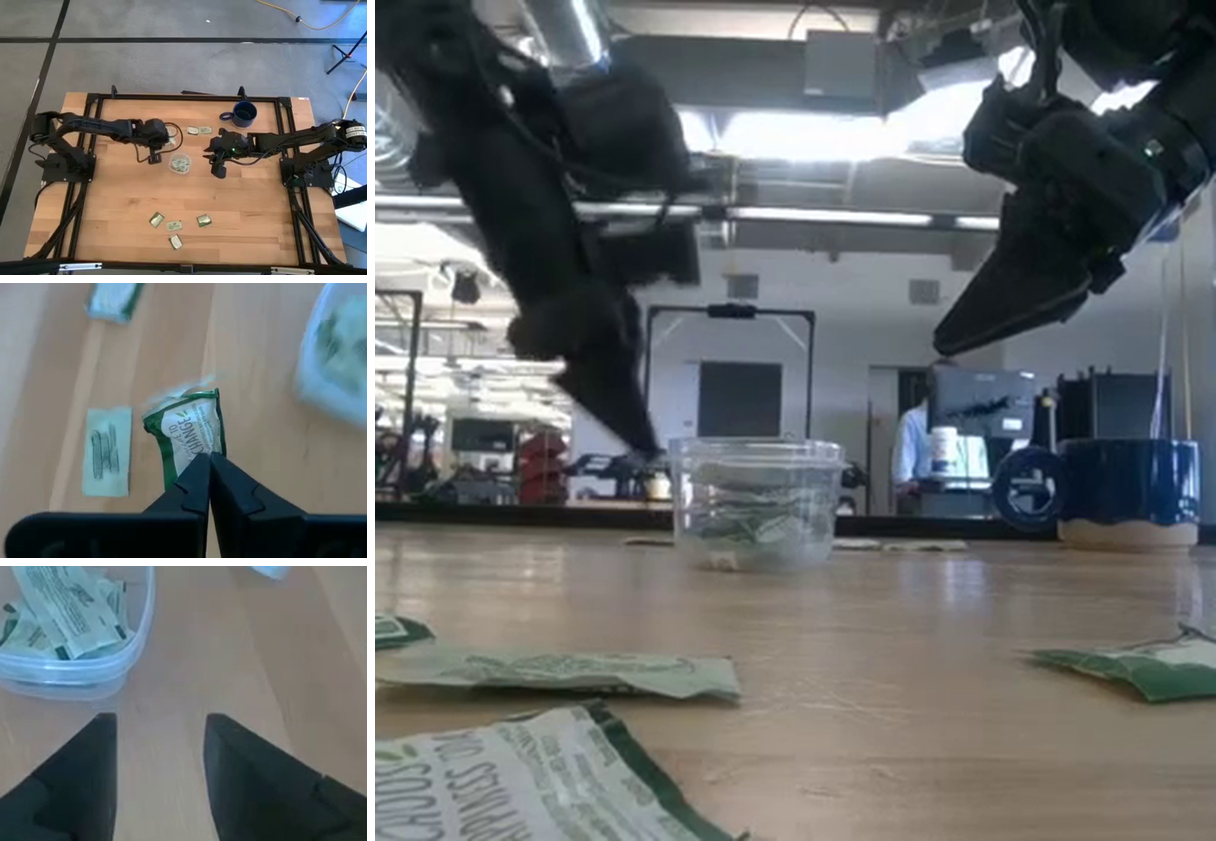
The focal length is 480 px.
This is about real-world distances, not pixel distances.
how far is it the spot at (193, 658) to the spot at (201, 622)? 2.2 centimetres
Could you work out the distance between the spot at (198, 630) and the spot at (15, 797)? 20.2 centimetres
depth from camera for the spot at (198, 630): 25.6 centimetres
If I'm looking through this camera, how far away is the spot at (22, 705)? 22.7 centimetres
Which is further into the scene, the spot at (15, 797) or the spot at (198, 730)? The spot at (198, 730)
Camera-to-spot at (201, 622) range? 25.8 centimetres
